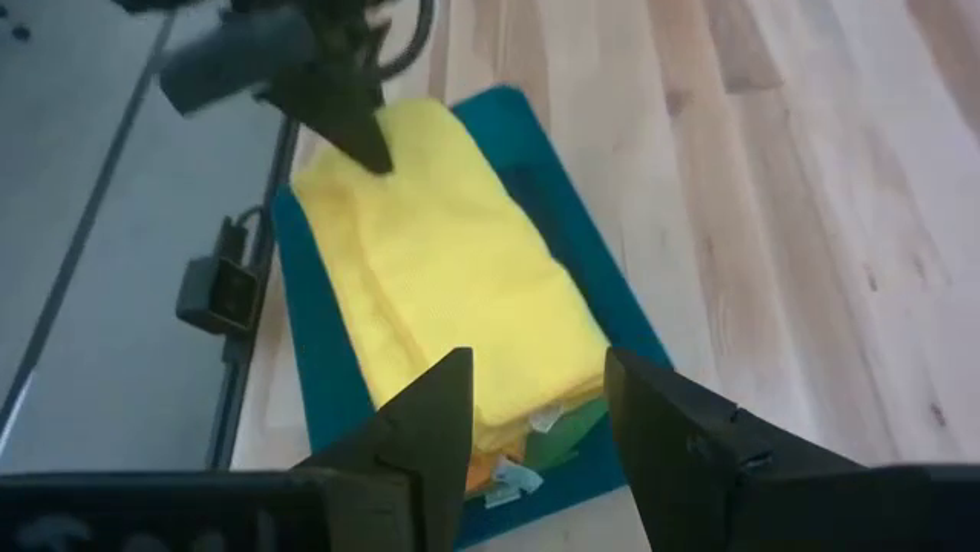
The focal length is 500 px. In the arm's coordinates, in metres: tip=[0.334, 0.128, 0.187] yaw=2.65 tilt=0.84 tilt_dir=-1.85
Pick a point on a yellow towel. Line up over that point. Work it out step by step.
Yellow towel: at (452, 261)
Going straight down, the gripper lands at: (589, 459)
Offset right in the picture ≈ -0.060 m
Offset up in the picture ≈ 0.091 m
Picture right, in the arm's axes = (cos(yaw), sin(yaw)) = (cos(2.65), sin(2.65)) = (-0.882, 0.472)
Picture up, in the arm's axes = (-sin(yaw), cos(yaw)) = (-0.472, -0.882)
Move = offset right × picture right + offset up × picture up = -0.060 × (-0.882, 0.472) + 0.091 × (-0.472, -0.882) = (0.010, -0.109) m
New position = tip + move = (0.334, 0.128) + (0.010, -0.109) = (0.344, 0.019) m
Length of the move = √(0.010² + (-0.109)²) = 0.109 m
Lined up to begin with (within 0.02 m)? 0.109 ≥ 0.02, so no
